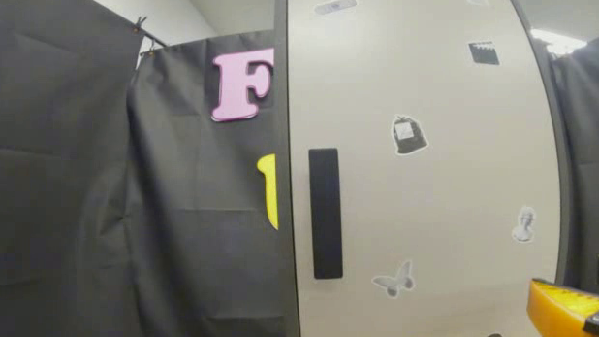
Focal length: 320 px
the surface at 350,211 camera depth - 32.6 cm
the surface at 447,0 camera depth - 35.7 cm
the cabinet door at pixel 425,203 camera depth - 32.5 cm
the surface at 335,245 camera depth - 31.6 cm
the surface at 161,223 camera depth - 96.1 cm
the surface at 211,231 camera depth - 95.6 cm
